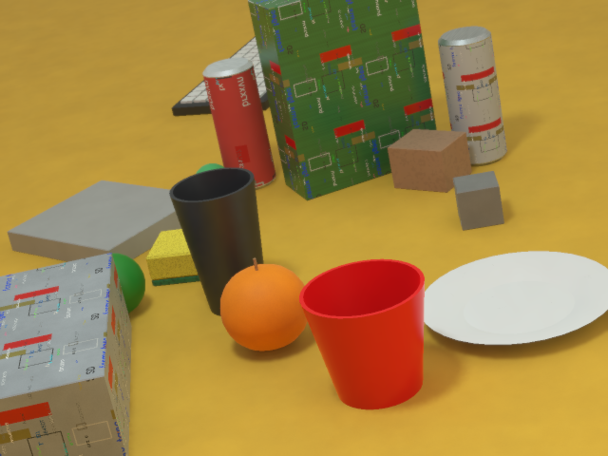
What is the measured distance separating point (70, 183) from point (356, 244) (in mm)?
446

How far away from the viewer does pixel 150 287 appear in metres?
1.23

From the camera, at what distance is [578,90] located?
1.51 m

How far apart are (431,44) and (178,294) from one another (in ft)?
2.34

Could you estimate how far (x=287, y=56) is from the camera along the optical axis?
1300 mm

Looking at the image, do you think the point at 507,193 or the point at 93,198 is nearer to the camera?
the point at 507,193

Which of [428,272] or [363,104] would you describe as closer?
[428,272]

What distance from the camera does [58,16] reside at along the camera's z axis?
2378mm

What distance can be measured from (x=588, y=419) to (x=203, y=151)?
757 mm

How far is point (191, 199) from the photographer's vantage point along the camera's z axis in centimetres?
115.4

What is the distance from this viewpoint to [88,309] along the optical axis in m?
1.04

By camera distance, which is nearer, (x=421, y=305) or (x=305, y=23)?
(x=421, y=305)

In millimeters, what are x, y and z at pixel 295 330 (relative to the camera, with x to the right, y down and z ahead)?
(-6, 81, 1055)

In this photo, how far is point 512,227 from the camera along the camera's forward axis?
120.6cm

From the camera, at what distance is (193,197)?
3.789 feet

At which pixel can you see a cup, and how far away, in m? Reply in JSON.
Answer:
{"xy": [218, 225], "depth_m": 1.103}

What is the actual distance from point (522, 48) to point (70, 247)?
0.68m

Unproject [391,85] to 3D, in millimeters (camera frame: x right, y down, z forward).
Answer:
(89, -145, 1352)
